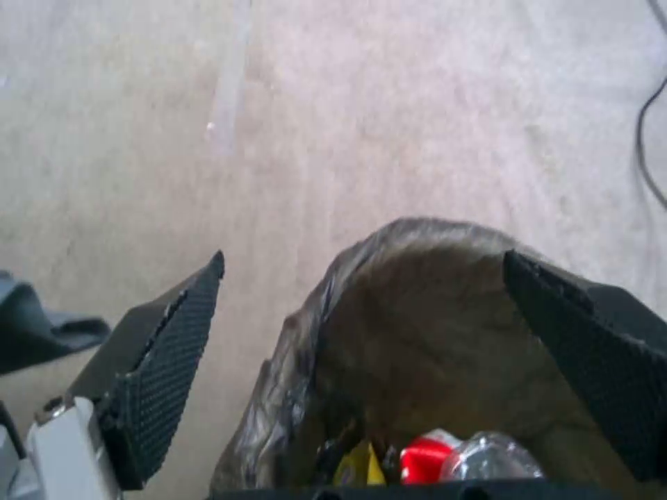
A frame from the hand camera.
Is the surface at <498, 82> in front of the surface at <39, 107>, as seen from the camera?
No.
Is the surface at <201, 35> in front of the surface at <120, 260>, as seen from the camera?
No.
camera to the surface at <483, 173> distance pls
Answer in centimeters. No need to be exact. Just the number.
65
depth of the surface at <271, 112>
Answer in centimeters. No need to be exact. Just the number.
67
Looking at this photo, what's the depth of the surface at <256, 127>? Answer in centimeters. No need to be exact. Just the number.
65
